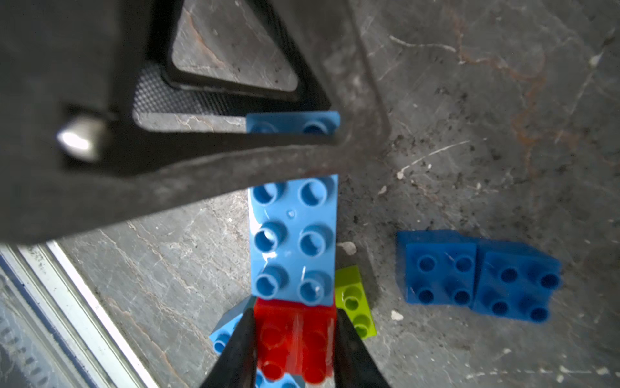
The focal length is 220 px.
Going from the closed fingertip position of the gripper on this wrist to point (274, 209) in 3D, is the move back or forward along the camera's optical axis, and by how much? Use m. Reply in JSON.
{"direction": "back", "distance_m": 0.018}

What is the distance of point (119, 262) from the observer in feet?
0.553

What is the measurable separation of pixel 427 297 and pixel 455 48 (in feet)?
0.385

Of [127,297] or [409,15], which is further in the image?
[127,297]

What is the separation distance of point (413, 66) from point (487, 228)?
0.300 feet

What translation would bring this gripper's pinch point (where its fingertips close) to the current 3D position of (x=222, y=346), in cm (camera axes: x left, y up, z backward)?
(5.0, -4.0, -4.4)

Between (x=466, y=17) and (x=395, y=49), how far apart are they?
3.3 cm

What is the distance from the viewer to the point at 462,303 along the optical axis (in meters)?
0.106

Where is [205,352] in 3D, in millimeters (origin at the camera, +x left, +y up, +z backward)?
(73, -115, -169)

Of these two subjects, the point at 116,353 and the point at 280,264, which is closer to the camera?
the point at 280,264

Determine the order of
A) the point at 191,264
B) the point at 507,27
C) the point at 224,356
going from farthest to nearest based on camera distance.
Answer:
1. the point at 191,264
2. the point at 507,27
3. the point at 224,356

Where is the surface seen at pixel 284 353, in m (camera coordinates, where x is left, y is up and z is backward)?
(0.005, -0.056, -0.083)

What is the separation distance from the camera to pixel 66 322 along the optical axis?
19.0cm

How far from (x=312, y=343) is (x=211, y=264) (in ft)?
0.324

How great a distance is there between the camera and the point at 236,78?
0.128 meters

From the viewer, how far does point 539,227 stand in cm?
11.6

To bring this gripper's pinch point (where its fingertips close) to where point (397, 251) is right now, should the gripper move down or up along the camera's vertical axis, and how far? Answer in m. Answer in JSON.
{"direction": "up", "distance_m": 0.020}

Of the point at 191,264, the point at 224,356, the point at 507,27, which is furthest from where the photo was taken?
the point at 191,264

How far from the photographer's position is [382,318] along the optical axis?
0.140 m

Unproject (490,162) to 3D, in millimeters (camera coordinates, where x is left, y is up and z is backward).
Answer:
(-101, 16, -114)

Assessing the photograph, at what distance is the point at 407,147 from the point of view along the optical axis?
119mm

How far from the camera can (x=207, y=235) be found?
0.493 feet

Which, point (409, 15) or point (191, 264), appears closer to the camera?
point (409, 15)

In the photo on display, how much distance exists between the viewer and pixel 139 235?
160 millimetres

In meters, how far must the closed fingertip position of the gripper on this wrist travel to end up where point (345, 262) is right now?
0.052

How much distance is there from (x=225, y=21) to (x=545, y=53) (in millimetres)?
162

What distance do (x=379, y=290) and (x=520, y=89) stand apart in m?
0.123
